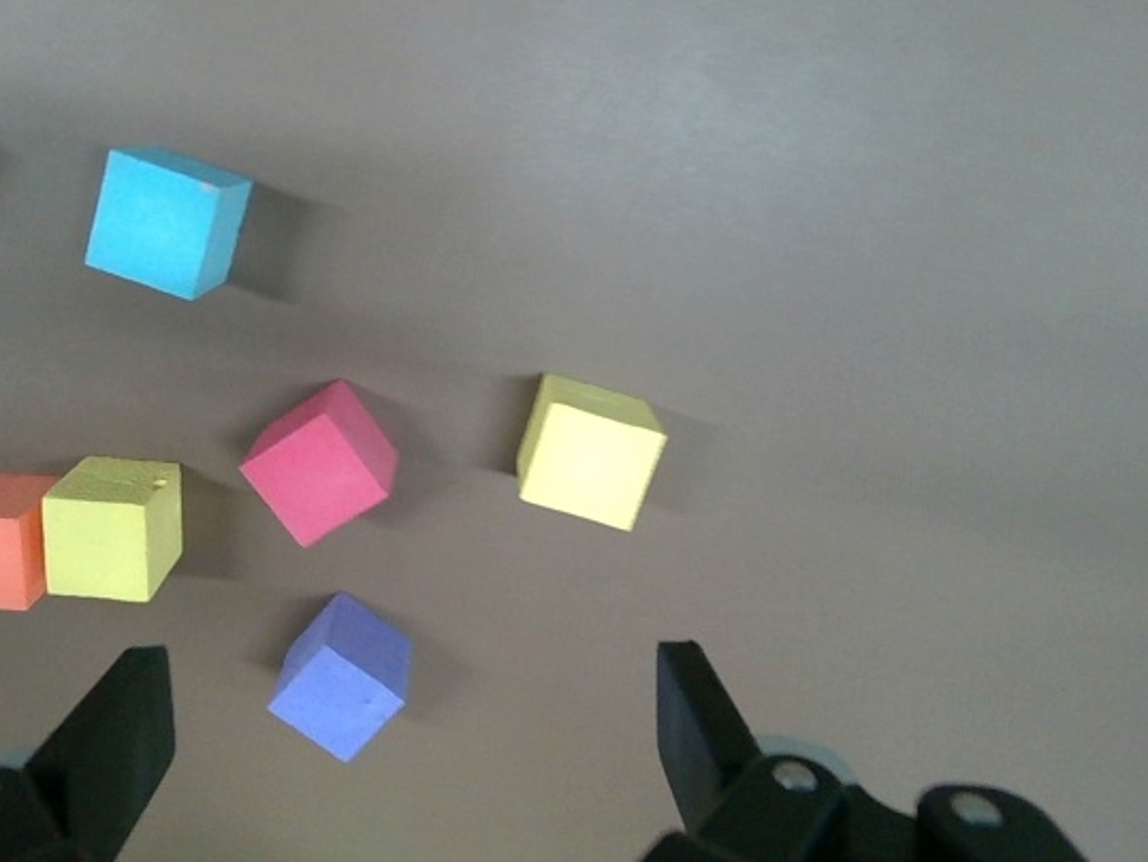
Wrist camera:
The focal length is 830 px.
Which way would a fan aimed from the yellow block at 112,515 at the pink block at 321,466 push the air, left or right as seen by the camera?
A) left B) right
B) right
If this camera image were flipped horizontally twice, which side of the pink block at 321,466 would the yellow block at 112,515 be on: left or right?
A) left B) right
A) left
